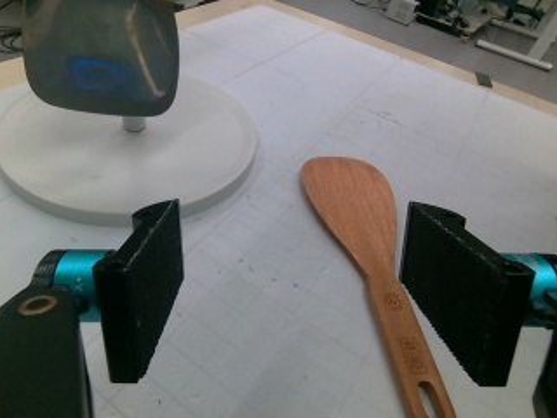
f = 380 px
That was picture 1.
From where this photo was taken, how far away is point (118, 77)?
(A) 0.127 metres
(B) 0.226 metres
B
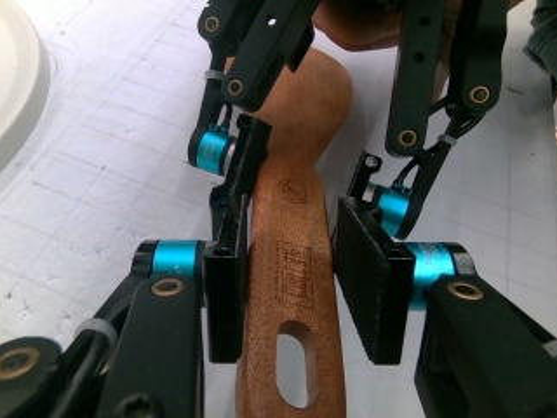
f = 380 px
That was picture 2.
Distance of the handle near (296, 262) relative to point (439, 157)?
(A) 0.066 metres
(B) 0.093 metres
A
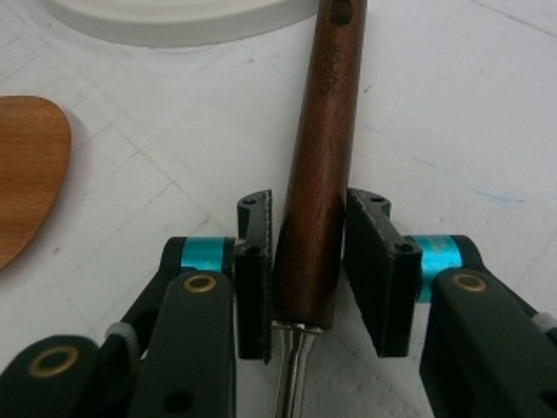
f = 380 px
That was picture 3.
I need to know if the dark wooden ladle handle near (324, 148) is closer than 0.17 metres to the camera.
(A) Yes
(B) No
A
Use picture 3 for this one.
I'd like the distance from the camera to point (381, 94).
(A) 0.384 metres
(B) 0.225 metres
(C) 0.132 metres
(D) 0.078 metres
C
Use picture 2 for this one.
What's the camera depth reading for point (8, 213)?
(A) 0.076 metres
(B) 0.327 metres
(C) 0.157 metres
C
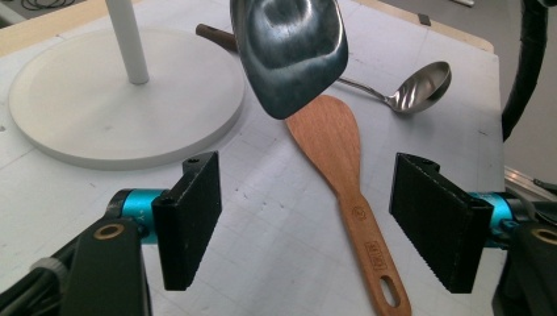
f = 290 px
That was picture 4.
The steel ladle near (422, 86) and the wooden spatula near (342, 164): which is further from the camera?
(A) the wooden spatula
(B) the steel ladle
B
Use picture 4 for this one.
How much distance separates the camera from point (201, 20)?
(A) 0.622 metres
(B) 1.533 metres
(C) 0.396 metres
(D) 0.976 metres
C
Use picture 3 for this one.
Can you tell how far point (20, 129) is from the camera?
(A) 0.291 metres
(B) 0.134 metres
B
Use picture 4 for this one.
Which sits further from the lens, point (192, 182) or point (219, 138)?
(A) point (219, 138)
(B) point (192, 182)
A
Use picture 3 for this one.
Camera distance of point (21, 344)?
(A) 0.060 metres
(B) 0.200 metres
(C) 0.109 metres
C
